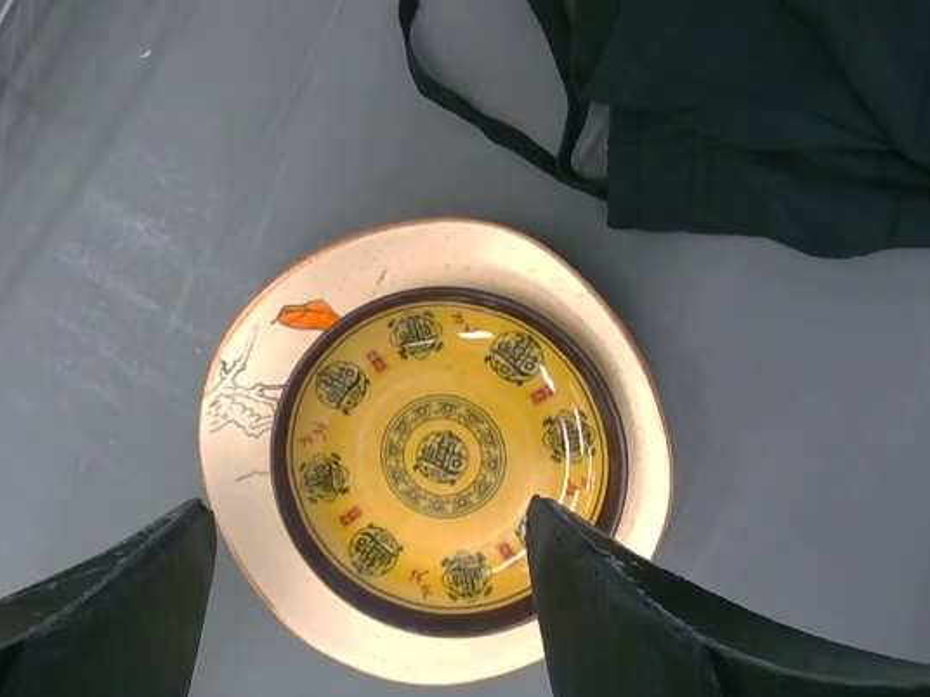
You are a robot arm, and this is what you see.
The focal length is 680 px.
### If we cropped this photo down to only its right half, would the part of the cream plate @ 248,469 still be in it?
no

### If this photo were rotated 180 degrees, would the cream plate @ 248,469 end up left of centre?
no

